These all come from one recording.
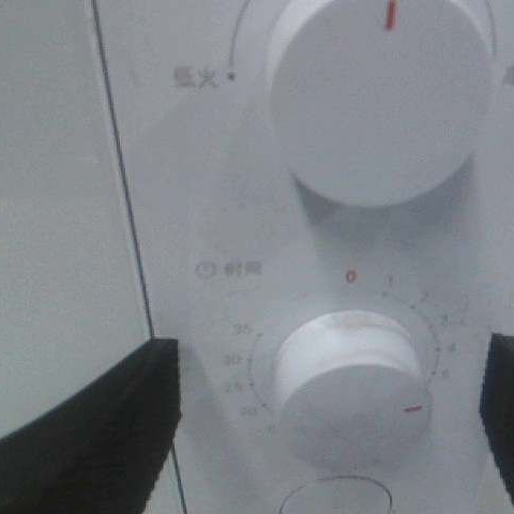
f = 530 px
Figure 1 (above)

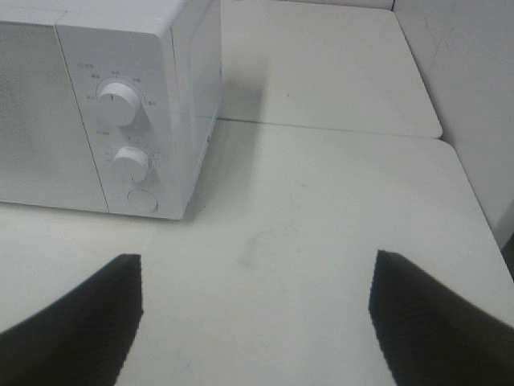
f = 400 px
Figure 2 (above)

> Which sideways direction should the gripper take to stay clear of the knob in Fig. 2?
Right.
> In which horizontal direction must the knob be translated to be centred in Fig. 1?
Left.
